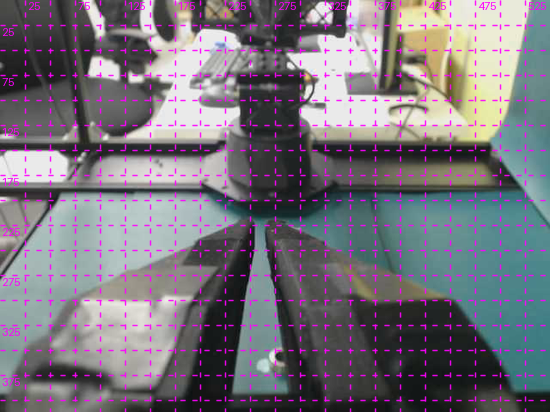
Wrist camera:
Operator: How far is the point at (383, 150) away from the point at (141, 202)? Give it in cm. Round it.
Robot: approx. 33 centimetres
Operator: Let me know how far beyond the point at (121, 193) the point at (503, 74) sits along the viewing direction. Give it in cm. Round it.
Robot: approx. 101 centimetres
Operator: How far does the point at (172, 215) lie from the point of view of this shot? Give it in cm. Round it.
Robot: approx. 61 centimetres
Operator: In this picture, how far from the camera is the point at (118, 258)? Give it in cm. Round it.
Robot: approx. 53 centimetres
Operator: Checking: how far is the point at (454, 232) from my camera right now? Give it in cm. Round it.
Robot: approx. 57 centimetres
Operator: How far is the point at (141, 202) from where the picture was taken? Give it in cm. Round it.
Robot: approx. 63 centimetres
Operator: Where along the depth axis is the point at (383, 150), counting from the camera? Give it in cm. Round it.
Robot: approx. 75 centimetres
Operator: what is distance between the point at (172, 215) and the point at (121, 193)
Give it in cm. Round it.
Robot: approx. 9 centimetres
